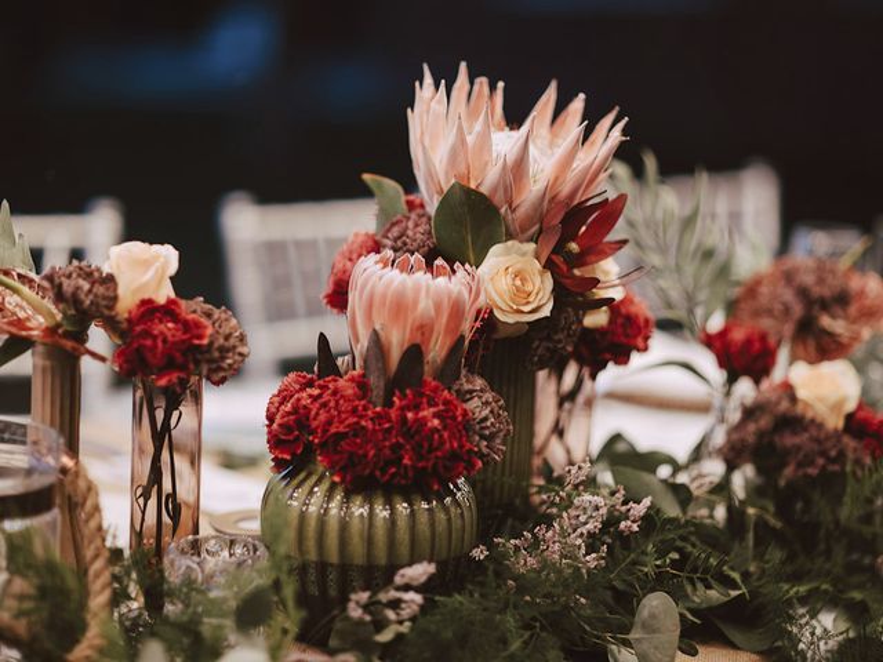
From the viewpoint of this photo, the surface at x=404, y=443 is 1.35m away.
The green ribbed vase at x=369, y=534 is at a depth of 1.35m.
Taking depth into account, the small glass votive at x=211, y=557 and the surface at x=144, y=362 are 0.14m apart.
